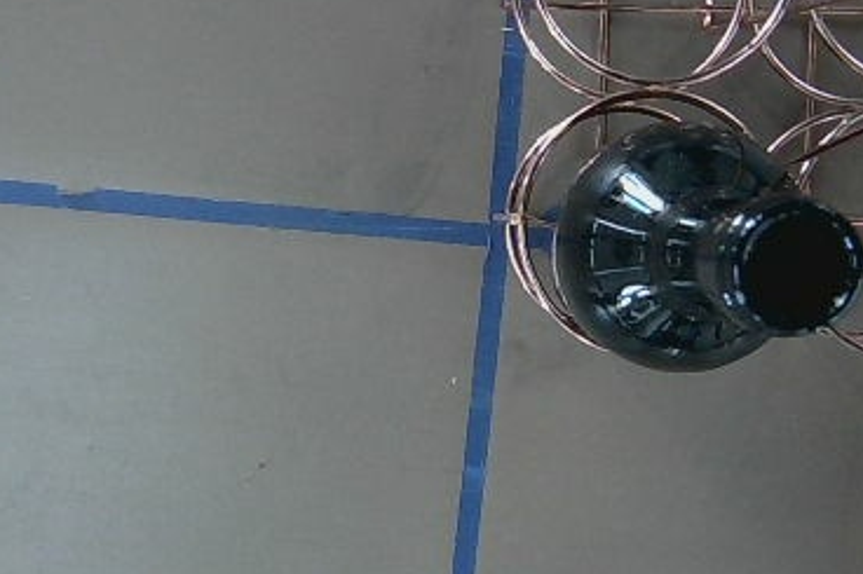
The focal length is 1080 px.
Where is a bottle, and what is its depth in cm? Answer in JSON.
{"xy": [709, 265], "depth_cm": 23.1}
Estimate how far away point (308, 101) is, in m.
0.460
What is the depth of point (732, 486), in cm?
47.2
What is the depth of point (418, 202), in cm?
46.3
